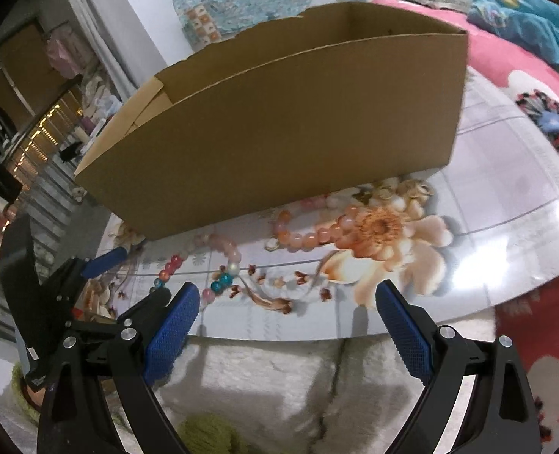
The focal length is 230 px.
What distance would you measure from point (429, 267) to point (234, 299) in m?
0.135

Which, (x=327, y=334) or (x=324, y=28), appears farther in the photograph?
(x=324, y=28)

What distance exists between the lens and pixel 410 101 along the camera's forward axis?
0.105m

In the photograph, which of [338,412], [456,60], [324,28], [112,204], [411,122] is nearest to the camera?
[456,60]

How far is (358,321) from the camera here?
125mm

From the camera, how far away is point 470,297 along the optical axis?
0.103 m

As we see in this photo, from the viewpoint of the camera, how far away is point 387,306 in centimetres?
9.6

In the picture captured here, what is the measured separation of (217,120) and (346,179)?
100mm

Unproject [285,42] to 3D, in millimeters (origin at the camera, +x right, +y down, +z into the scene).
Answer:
(5, -241, 234)

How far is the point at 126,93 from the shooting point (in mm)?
1286

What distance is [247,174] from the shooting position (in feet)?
0.506

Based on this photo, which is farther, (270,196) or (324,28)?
(324,28)

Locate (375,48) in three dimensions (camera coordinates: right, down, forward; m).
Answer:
(0.045, -0.085, 0.079)

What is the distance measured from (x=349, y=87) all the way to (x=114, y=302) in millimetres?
287

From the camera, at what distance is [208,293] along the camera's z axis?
0.171 meters

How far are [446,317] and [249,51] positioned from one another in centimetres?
34.8

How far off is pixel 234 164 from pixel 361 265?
0.341ft

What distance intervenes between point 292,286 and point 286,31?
0.978 feet

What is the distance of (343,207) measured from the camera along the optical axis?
0.168 m

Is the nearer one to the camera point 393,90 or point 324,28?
point 393,90

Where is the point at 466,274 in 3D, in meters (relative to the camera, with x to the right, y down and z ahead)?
(0.118, 0.031, 0.111)

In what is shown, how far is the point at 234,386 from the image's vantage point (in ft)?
0.495

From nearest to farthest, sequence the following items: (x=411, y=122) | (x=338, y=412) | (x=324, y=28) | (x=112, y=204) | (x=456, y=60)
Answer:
1. (x=456, y=60)
2. (x=411, y=122)
3. (x=338, y=412)
4. (x=112, y=204)
5. (x=324, y=28)
